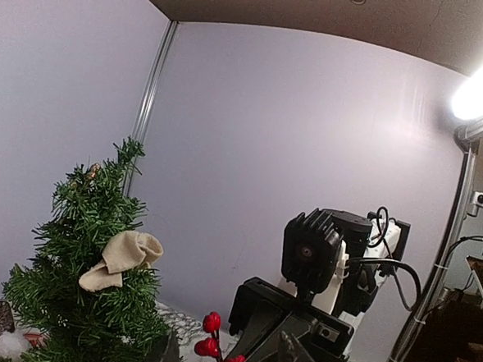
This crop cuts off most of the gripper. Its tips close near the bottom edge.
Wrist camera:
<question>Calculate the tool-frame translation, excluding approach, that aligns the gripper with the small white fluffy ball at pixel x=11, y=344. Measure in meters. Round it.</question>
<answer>left by 0.25; down by 0.15</answer>
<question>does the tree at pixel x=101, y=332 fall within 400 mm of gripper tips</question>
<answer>Yes.</answer>
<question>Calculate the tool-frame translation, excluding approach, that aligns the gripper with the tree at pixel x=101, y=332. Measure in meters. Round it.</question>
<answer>left by 0.13; down by 0.13</answer>
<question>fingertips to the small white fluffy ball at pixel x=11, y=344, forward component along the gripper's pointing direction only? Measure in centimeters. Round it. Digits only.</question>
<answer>7</answer>
